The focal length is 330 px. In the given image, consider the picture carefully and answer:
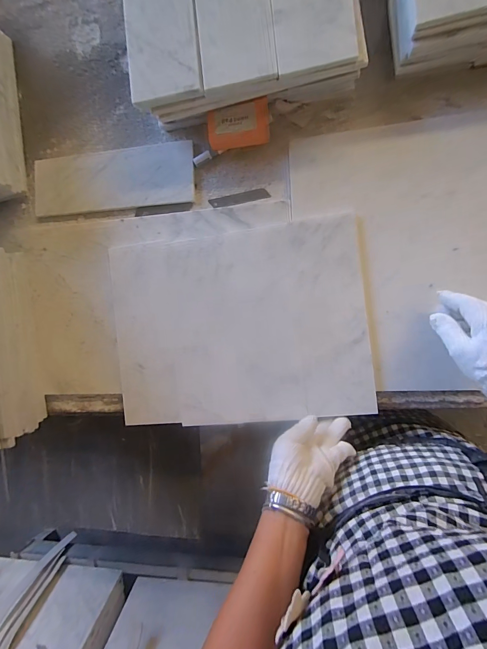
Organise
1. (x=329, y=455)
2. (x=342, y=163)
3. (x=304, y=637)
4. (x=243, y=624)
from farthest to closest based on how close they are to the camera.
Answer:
(x=342, y=163) → (x=329, y=455) → (x=243, y=624) → (x=304, y=637)

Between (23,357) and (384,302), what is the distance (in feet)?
1.942

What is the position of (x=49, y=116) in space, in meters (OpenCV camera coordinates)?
(-0.346, -0.372, 0.586)

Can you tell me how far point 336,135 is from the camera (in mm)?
491

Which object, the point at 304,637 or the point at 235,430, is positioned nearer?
the point at 304,637

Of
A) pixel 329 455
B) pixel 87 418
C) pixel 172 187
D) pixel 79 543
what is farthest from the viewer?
pixel 79 543

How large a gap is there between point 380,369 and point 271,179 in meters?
0.343

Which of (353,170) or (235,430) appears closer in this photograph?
(353,170)

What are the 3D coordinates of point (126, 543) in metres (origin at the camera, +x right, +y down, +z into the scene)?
(-0.504, 0.938, 1.406)

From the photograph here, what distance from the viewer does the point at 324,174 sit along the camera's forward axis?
0.497 meters

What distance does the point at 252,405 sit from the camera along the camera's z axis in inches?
20.50

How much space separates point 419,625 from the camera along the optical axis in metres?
0.186

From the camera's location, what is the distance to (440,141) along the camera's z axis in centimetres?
47.2

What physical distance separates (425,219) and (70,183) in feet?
1.925

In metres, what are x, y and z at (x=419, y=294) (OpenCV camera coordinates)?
(0.261, -0.044, 0.485)

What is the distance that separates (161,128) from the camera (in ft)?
1.827

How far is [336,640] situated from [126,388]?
0.443m

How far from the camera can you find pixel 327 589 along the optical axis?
0.775 ft

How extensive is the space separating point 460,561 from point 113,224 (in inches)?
23.57

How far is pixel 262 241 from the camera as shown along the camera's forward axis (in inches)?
19.94

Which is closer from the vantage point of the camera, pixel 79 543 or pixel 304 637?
pixel 304 637

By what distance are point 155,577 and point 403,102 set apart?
1611mm

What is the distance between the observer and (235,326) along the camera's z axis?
0.531m
